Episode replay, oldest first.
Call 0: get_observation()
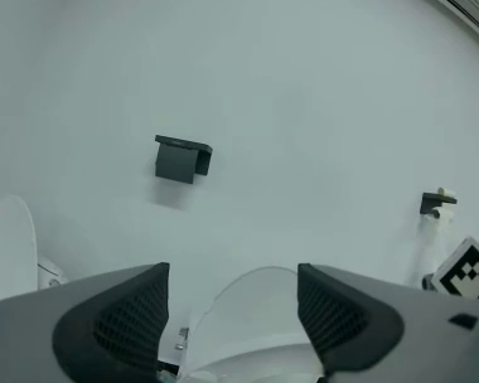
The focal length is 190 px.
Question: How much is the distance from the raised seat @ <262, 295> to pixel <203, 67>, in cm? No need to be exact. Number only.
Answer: 77

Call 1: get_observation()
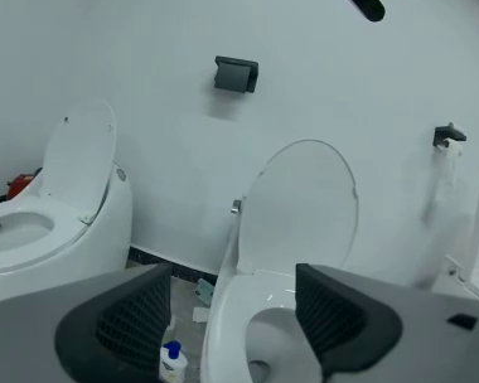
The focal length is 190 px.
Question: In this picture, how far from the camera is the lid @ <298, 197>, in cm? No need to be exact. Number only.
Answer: 55

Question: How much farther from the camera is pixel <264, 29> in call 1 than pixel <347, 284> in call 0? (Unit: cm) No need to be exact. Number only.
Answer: 62

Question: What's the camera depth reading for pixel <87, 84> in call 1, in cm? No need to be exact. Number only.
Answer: 79

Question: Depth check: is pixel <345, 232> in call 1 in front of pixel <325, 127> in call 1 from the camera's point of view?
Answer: yes

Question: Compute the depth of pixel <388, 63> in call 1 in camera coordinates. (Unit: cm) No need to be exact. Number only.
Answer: 66

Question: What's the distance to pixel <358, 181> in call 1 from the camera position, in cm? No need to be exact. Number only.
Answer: 80

